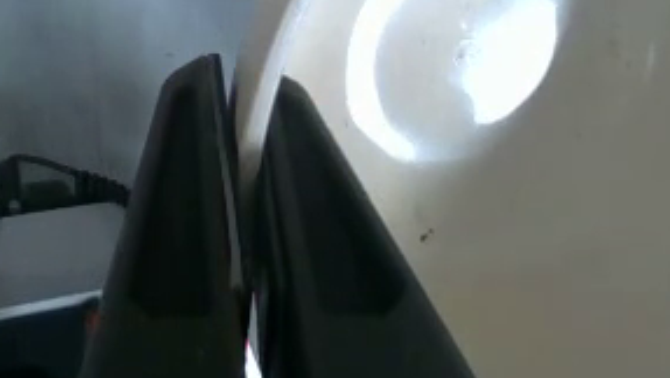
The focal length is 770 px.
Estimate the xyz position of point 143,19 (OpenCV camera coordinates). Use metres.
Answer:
(-0.251, -0.223, 0.962)

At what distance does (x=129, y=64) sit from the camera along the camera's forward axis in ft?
3.148

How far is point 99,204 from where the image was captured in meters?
0.721

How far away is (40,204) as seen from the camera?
70.9 centimetres

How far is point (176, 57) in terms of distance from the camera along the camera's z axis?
0.999 metres

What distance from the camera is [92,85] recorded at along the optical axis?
0.932 m

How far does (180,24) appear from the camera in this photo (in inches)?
39.20

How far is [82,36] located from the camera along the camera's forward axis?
916mm

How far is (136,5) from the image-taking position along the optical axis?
0.955m

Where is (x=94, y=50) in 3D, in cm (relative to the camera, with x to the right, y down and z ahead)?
(-30.7, -17.8, 92.8)

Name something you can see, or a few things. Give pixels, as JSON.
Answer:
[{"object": "deep cream ceramic bowl", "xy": [601, 92]}]
